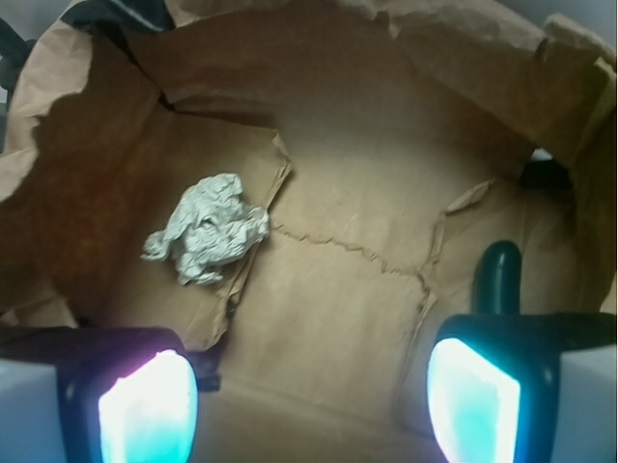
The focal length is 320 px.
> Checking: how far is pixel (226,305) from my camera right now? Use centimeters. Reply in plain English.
The camera is separated from pixel (226,305) by 18.0 cm.
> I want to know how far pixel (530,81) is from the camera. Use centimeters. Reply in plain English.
The estimated depth of pixel (530,81) from the camera is 11.6 cm.
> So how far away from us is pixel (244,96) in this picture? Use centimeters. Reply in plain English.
The range from the camera to pixel (244,96) is 19.8 cm.
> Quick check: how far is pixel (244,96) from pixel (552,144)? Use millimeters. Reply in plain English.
Pixel (244,96) and pixel (552,144) sit about 168 mm from each other.
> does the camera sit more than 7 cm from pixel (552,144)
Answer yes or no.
Yes
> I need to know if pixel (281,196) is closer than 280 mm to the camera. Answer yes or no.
Yes
